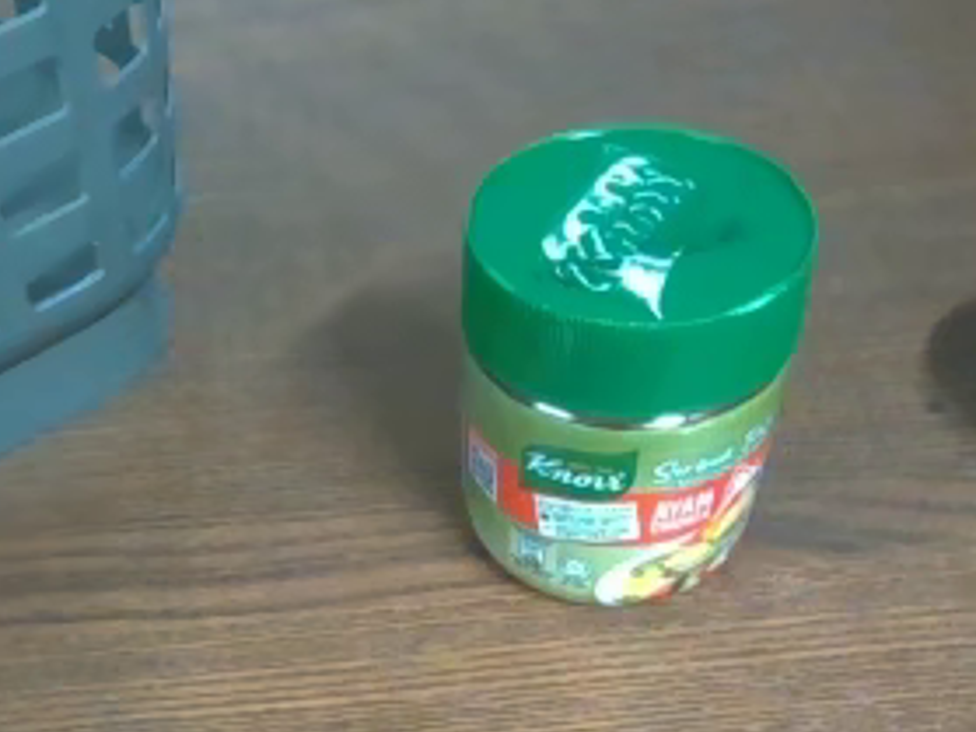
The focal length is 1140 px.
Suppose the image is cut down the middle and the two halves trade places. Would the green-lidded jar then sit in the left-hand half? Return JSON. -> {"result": "yes"}
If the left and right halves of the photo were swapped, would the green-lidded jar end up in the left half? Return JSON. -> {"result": "yes"}
